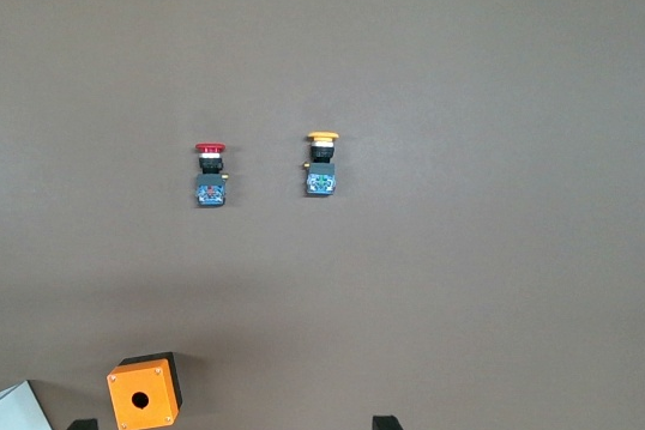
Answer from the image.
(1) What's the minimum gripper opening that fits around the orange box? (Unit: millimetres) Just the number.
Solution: 86
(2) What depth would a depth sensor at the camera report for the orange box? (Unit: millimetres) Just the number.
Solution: 585
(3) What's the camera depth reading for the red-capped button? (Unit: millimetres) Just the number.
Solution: 581
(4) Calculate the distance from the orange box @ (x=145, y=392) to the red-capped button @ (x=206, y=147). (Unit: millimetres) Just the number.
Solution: 318
